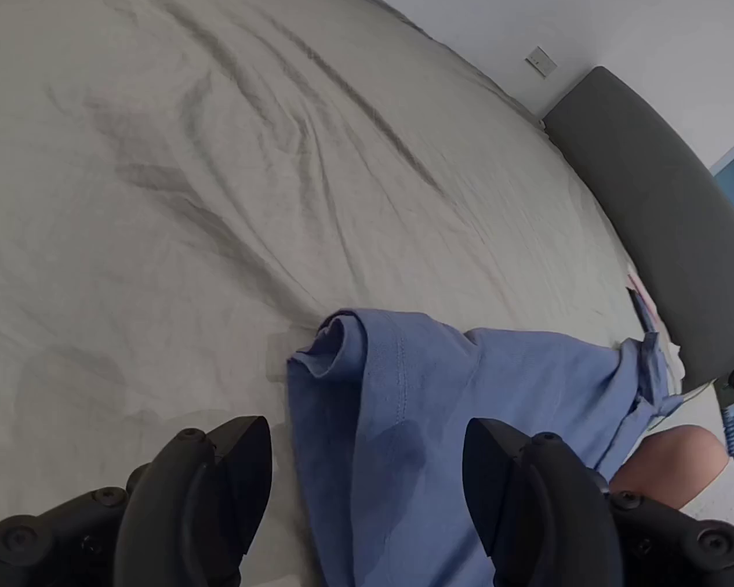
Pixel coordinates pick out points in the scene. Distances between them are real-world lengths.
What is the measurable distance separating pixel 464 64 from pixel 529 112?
591mm

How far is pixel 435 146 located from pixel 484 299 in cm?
21.6

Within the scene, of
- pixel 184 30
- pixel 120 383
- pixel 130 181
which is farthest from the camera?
pixel 184 30

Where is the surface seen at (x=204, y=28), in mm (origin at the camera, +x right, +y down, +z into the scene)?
(-178, -285, 251)

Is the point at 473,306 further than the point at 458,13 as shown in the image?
No

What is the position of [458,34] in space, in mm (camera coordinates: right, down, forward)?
(392, -1092, 1075)

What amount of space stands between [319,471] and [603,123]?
5.610 feet

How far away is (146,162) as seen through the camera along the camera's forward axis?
0.149m

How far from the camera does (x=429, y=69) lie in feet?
2.064

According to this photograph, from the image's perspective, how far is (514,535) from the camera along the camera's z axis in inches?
2.50

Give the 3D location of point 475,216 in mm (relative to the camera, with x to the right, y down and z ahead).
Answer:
(115, -81, 330)

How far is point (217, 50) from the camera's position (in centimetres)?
24.2

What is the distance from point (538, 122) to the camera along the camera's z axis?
1365 mm

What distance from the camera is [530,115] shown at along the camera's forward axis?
1370 millimetres

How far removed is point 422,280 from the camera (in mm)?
228

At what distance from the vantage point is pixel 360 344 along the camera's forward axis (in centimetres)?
13.8

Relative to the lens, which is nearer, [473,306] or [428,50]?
[473,306]

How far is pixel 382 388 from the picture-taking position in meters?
0.137

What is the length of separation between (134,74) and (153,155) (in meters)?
0.104

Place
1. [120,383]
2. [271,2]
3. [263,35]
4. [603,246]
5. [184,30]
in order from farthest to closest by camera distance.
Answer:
[603,246] → [271,2] → [263,35] → [184,30] → [120,383]

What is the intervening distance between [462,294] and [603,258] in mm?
659

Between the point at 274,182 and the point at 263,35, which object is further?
the point at 263,35

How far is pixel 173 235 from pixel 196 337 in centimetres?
5.3
